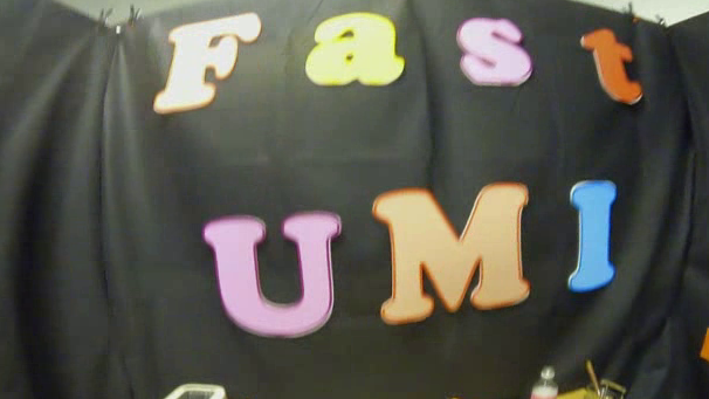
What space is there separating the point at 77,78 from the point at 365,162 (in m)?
0.804

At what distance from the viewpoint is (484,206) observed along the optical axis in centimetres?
77.1

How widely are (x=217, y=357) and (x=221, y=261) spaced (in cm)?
25.1

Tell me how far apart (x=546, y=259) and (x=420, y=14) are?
0.725m

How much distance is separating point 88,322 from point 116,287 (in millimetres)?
121

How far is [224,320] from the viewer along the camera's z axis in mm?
732

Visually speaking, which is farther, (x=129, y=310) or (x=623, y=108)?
(x=623, y=108)

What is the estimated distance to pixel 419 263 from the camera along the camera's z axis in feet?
2.475

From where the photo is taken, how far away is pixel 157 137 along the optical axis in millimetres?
774

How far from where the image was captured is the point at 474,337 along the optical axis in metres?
0.754

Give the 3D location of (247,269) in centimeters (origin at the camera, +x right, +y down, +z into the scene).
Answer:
(-22.3, 16.2, 74.0)

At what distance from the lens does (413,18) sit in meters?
0.808

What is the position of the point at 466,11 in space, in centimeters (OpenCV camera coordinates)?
(28.0, -55.4, 81.5)

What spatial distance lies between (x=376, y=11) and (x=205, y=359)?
101.7cm

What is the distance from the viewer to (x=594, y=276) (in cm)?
77.5

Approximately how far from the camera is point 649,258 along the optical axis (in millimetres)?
771

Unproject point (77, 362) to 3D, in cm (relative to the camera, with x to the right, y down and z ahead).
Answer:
(-61.4, 38.3, 58.0)

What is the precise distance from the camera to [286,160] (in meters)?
0.775

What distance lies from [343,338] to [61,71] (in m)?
1.029
